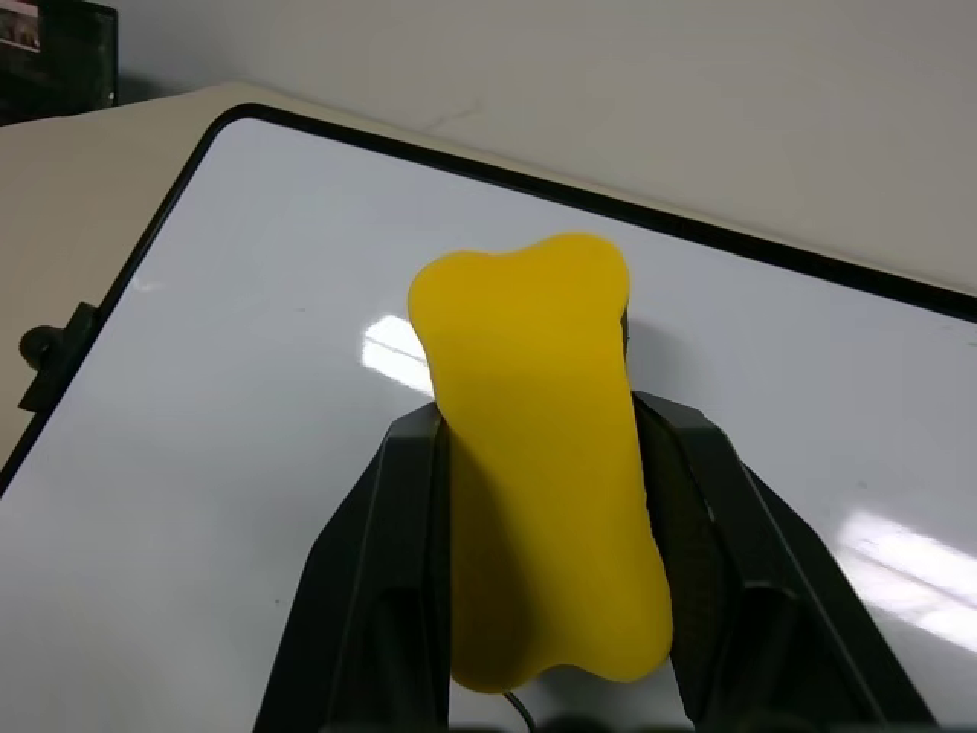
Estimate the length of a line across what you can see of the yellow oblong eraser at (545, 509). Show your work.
Physical span ≈ 6.3 cm
Edge pixels: (515, 252), (564, 663)
Span in pixels = √((564 − 515)² + (663 − 252)²) = 414 px
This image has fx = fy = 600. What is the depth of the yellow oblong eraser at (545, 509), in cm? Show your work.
Depth = focal length × physical span ÷ span in pixels = 600 × 6.3 ÷ 414 = 9.1 cm
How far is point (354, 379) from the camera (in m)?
0.13
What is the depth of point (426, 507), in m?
0.07
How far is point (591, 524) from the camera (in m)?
0.08
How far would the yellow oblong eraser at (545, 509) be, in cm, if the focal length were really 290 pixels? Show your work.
Depth = focal length × physical span ÷ span in pixels = 290 × 6.3 ÷ 414 = 4.4 cm
